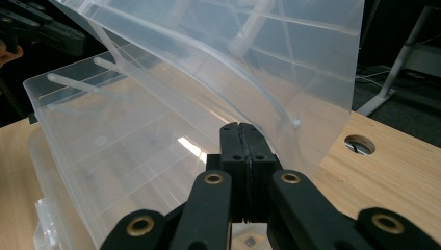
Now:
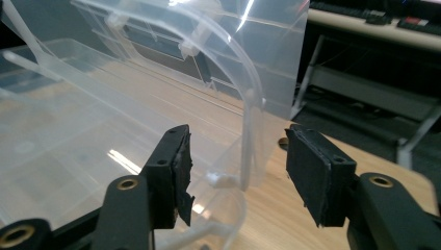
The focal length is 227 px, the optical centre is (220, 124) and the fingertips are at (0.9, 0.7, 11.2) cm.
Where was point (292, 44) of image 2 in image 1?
[344, 46]
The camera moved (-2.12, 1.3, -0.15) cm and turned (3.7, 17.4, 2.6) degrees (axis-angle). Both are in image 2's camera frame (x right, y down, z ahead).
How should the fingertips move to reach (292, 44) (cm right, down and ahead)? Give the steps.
In image 1: (344, 46)
Lens distortion: small
Corrected for the turn = (344, 46) rotated by (-3.7, -17.4, -2.6) degrees = (261, 66)
Shift in x = 261 - 292 = -31 px
Pixels from centre = 261 - 220 = 41 px
Depth = (focal length * move right - pixels from centre * move ahead) / shift = (227 * (-2.12) - 41 * (-0.15)) / (-31) = (-481.24 - (-6.15)) / (-31) = -475.09 / (-31) = 15.3 cm
Right of the camera = (x - centre x) * depth / focal length = (292 - 220) * 15.3 / 227 = 4.9 cm
Down from the camera = (y - centre y) * depth / focal length = (44 - 124) * 15.3 / 227 = -5.4 cm
Offset = (right, down, depth) - fingertips = (4.9, -5.4, 15.3) - (0.9, 0.7, 11.2) = (4.0, -6.1, 4.1) cm
Would closing now pinch that exact spot? no
